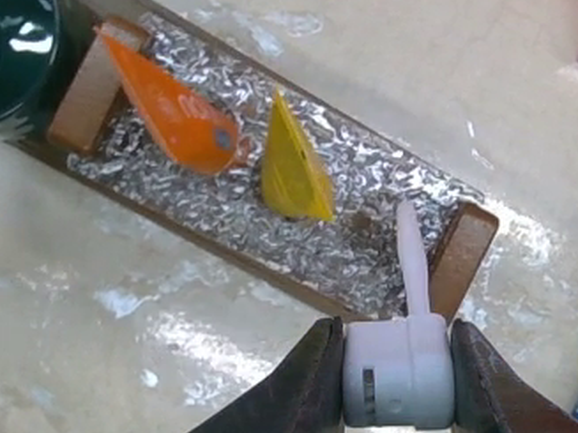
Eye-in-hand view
foreground pick, pixel (x=117, y=57) vs pixel (x=212, y=324) - pixel (x=117, y=57)
distance pixel (x=495, y=380) to pixel (x=502, y=258) - 32.6 cm
3D dist pixel (x=501, y=91) to pixel (x=212, y=324) - 21.9 cm
pixel (x=501, y=91) range from camera - 40.7 cm
camera range to pixel (x=501, y=322) - 41.3 cm
pixel (x=495, y=380) distance from lens - 10.1 cm
lens-to-pixel (x=502, y=258) distance - 41.1 cm
